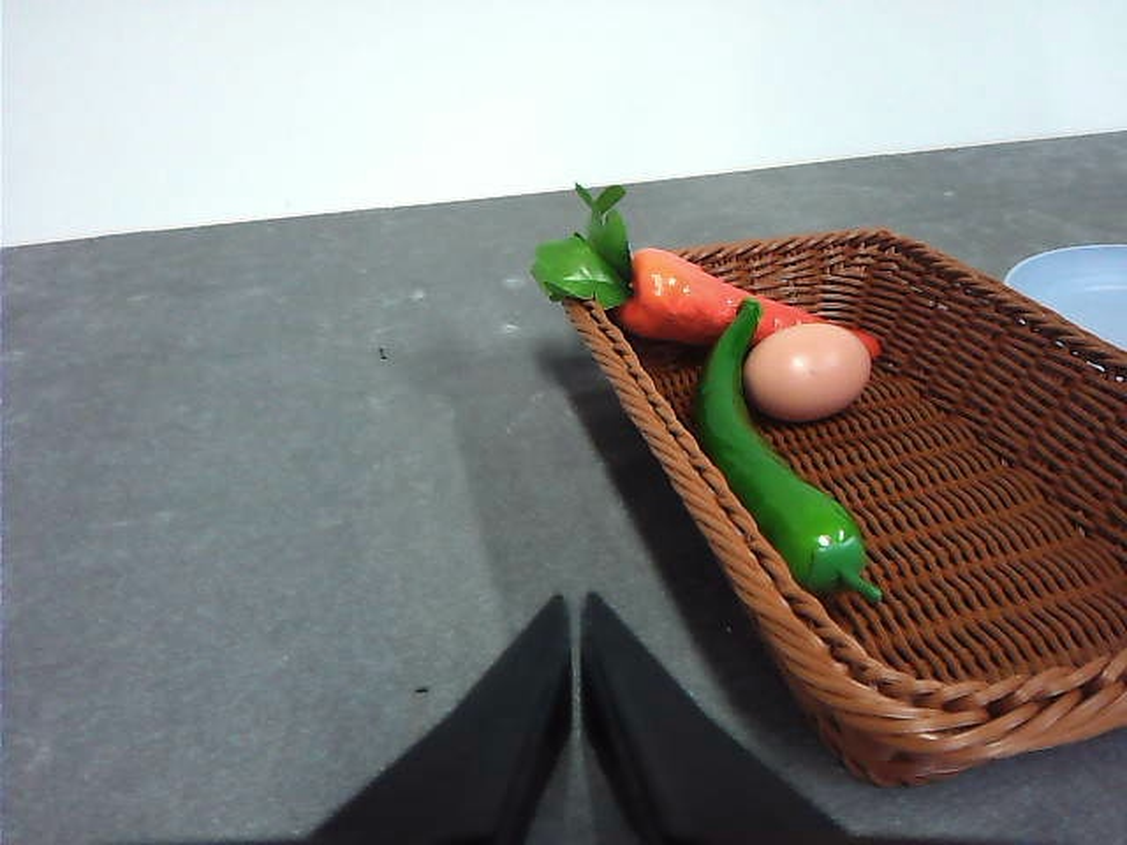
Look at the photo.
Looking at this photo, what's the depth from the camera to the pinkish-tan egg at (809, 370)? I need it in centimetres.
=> roughly 35.2 cm
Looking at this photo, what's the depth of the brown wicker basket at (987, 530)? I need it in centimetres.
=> roughly 31.1 cm
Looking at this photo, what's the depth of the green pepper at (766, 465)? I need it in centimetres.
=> roughly 29.3 cm
